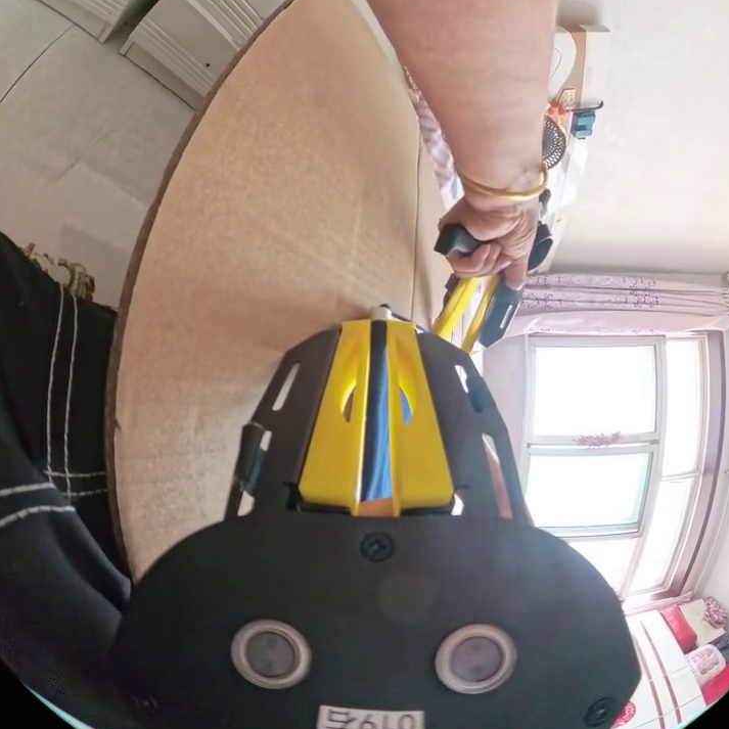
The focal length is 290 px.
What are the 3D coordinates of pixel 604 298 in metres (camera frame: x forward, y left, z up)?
(3.629, -3.925, 0.967)

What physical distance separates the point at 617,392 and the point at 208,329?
5.824 metres

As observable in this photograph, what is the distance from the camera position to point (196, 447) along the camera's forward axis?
232mm

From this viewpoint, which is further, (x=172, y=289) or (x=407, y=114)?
(x=407, y=114)

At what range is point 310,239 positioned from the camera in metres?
0.337

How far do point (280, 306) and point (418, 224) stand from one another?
1.749 feet

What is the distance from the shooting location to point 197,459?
0.764 ft

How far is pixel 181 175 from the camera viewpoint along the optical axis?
0.184 meters

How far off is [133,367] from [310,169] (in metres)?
0.310

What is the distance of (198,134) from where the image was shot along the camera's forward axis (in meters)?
0.184

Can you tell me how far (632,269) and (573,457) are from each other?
3.454m

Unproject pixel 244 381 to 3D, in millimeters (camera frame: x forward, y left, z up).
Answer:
(277, 120, -19)

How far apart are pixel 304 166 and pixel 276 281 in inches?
6.31

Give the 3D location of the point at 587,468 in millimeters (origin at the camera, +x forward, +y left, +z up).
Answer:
(3992, -3824, -1949)

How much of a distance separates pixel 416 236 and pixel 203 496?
0.688 m

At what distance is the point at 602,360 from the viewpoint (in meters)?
4.011

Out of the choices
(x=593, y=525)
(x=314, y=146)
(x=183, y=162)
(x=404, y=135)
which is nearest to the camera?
(x=183, y=162)

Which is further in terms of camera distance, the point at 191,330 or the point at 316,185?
the point at 316,185

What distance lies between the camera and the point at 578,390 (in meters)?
4.193

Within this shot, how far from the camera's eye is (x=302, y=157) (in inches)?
11.84

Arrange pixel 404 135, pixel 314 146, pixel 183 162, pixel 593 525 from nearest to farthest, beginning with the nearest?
pixel 183 162, pixel 314 146, pixel 404 135, pixel 593 525

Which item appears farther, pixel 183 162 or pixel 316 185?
pixel 316 185

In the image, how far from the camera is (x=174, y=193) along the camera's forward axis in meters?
0.184
